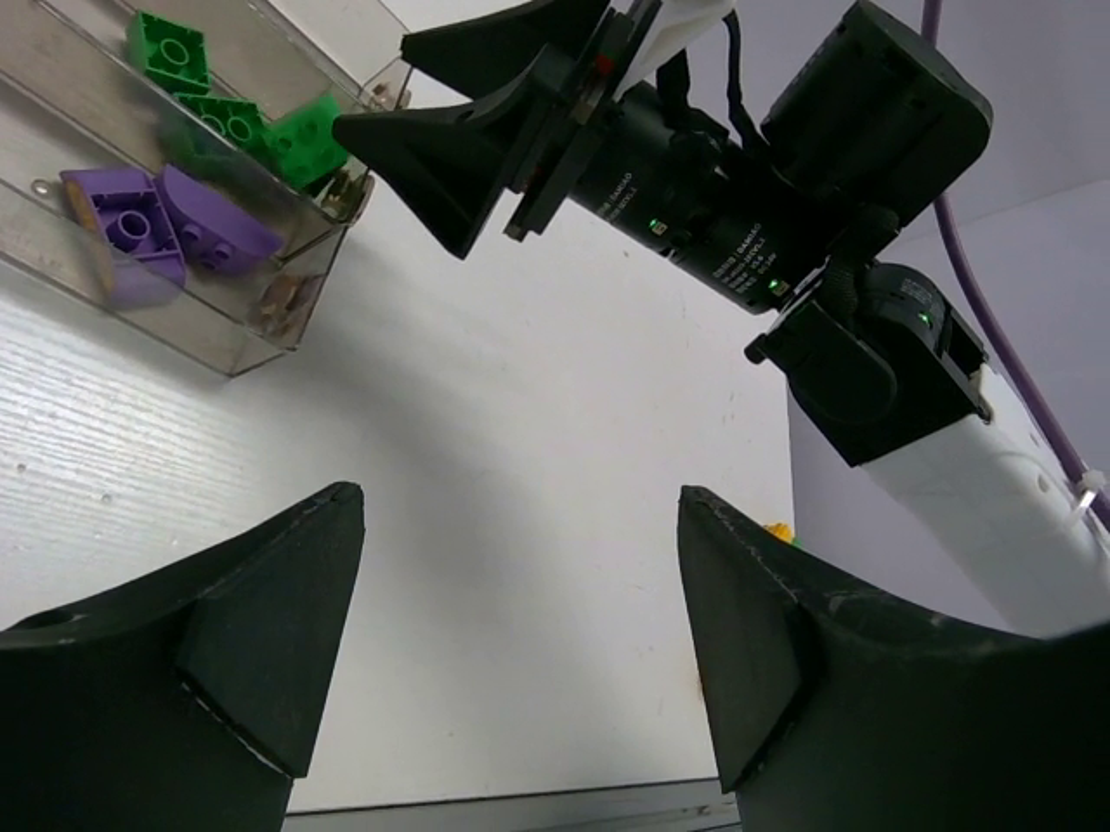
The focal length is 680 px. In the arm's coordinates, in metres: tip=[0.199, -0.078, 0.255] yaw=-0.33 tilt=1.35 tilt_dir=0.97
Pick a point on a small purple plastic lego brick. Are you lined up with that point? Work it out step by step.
Small purple plastic lego brick: pixel (221, 234)
Spot straight below the gripper: (107, 577)
Offset right in the image ≈ 0.006 m
Offset up in the image ≈ 0.164 m
Image right, in the arm's axes = (cos(yaw), sin(yaw)) = (cos(-0.33), sin(-0.33)) = (0.946, -0.324)
Image up, in the arm's axes = (-sin(yaw), cos(yaw)) = (0.324, 0.946)
Move = offset right · image right + offset up · image up = 0.006 · (0.946, -0.324) + 0.164 · (0.324, 0.946) = (0.059, 0.153) m
Goal = tip + move = (0.199, -0.078) + (0.059, 0.153) = (0.258, 0.075) m
Distance to move = √(0.059² + 0.153²) = 0.164 m
Lined up (within 0.02 m)? 0.164 ≥ 0.02, so no
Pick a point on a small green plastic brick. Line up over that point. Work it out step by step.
Small green plastic brick: pixel (167, 51)
Spot straight below the gripper: (107, 577)
Offset right in the image ≈ -0.032 m (measured parallel to the ground, though from here the point appears right of the landing spot)
Offset up in the image ≈ 0.258 m
Image right, in the arm's axes = (cos(yaw), sin(yaw)) = (cos(-0.33), sin(-0.33)) = (0.946, -0.324)
Image up, in the arm's axes = (-sin(yaw), cos(yaw)) = (0.324, 0.946)
Move = offset right · image right + offset up · image up = -0.032 · (0.946, -0.324) + 0.258 · (0.324, 0.946) = (0.053, 0.254) m
Goal = tip + move = (0.199, -0.078) + (0.053, 0.254) = (0.252, 0.176) m
Distance to move = √(0.053² + 0.254²) = 0.259 m
Already lined up (within 0.02 m)? 0.259 ≥ 0.02, so no
